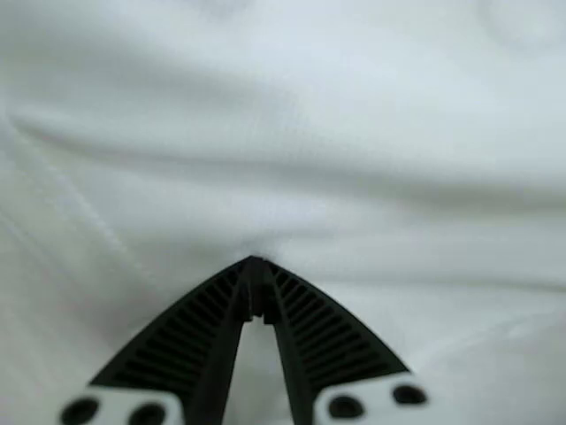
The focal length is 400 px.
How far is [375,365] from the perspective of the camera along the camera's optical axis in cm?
8.3

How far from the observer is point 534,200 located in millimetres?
135

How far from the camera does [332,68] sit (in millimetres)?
123

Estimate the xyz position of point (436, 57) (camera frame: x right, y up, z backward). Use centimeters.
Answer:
(4.8, 4.9, -12.5)

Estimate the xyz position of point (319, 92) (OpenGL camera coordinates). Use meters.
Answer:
(0.011, 0.037, -0.124)

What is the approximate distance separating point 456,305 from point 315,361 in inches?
3.11

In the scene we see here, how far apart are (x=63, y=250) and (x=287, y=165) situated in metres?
0.082

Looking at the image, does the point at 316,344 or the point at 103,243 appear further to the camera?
the point at 103,243

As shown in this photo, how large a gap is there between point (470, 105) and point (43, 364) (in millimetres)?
171

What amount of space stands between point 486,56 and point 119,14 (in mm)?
112

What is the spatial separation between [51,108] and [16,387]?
0.333ft

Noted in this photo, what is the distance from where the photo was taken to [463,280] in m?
0.134

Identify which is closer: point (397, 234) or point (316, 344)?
point (316, 344)

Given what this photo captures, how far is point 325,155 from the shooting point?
118mm

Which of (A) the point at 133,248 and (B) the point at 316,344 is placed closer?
(B) the point at 316,344

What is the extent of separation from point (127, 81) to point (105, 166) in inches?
1.14

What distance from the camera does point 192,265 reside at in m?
0.139

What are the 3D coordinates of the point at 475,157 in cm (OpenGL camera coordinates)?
(6.2, 1.8, -13.0)

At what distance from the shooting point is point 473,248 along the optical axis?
131 mm

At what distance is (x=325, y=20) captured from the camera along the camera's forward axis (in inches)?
4.76

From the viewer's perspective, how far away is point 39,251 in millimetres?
134
